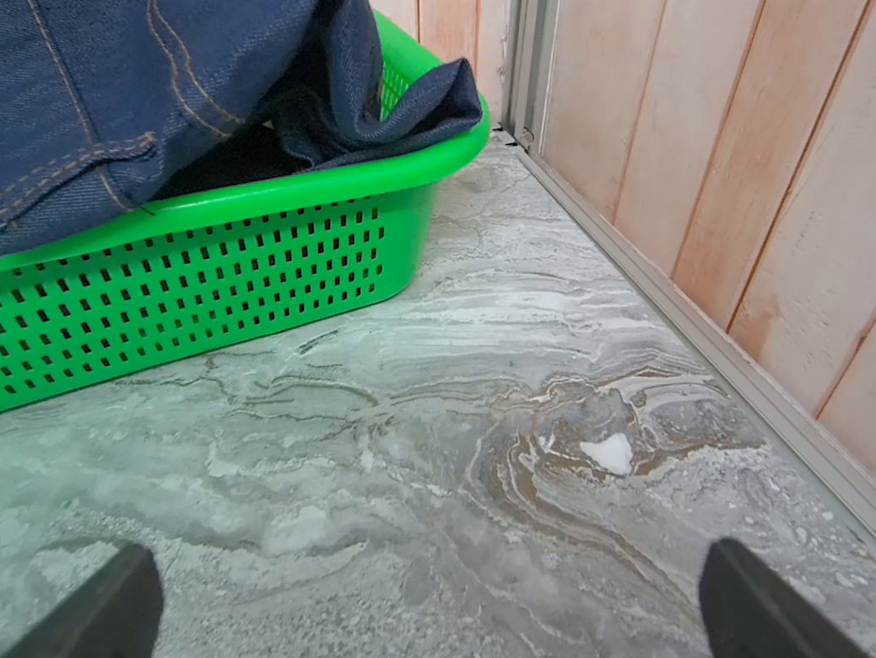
Prompt: Suppose a fan blew on the trousers at (28, 20) from the side that faces away from the centre of the picture. Which way would it get pushed, left or right?
Response: Right.

Prompt: With pixel x increasing to the right, is the trousers at (28, 20)'s x-coordinate minus the image centre's x positive or negative?
Response: Negative.

Prompt: To slip past the green basket at (54, 334) without contact, should the gripper travel along the left or right part of the frame?
Response: Right.

